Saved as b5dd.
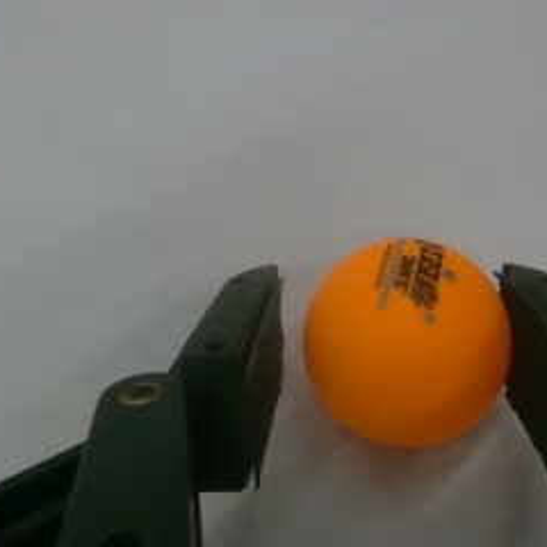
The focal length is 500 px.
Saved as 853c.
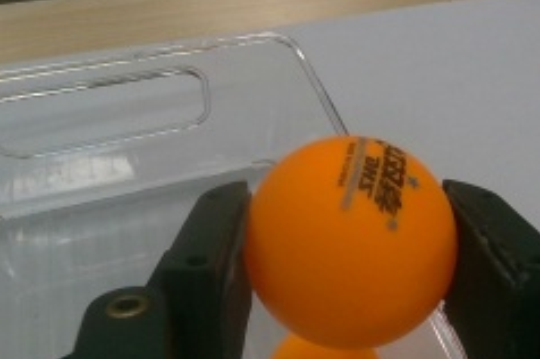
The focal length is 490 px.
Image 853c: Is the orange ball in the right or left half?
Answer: right
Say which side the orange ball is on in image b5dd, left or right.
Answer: right
